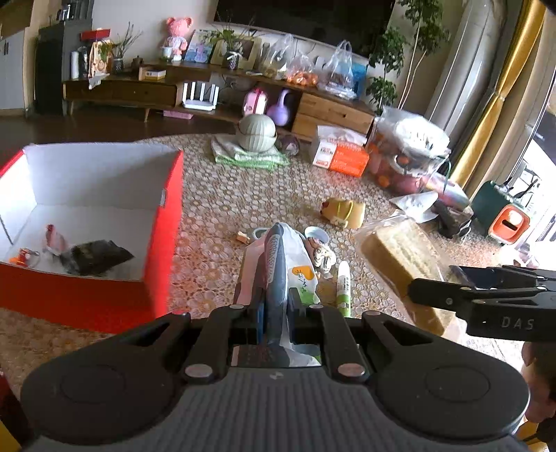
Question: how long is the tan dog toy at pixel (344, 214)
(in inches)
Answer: Somewhere around 2.9 inches.

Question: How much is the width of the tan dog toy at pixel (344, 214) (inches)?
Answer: 1.8 inches wide.

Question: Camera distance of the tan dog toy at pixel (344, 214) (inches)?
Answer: Roughly 16.3 inches.

